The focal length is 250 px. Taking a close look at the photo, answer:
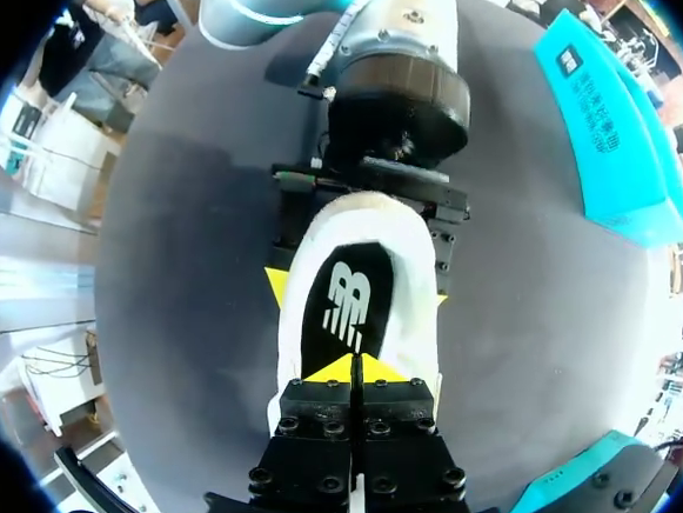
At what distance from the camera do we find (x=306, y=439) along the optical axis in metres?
0.061

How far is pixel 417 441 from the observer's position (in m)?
0.057

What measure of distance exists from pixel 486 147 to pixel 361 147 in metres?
0.177

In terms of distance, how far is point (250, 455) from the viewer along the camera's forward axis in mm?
186

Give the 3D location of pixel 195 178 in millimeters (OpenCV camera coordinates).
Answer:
(-150, -80, 213)

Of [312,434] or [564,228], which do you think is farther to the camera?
[564,228]

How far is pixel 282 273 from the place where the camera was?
14.9 centimetres

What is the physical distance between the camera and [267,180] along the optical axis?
0.692 ft

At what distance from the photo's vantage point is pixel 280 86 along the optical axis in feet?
0.729

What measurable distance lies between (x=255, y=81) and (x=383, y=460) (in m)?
0.333

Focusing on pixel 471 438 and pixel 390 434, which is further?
pixel 471 438

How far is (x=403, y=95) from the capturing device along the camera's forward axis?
8.0 cm

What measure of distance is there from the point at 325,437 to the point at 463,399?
0.640ft

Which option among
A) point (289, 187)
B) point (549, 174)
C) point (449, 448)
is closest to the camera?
point (289, 187)

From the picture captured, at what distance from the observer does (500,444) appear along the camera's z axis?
18.1cm

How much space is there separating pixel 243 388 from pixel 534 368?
0.303m

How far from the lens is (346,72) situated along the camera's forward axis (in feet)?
0.303

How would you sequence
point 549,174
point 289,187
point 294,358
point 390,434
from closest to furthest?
point 390,434 < point 294,358 < point 289,187 < point 549,174

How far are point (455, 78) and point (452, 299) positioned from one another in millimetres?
174

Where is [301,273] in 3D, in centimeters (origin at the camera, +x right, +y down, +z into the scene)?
(-1.8, 0.8, 11.3)

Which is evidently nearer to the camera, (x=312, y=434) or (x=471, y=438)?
(x=312, y=434)

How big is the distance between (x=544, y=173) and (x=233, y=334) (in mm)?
380

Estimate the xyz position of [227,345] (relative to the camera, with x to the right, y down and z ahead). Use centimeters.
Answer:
(-10.4, 7.9, 19.7)
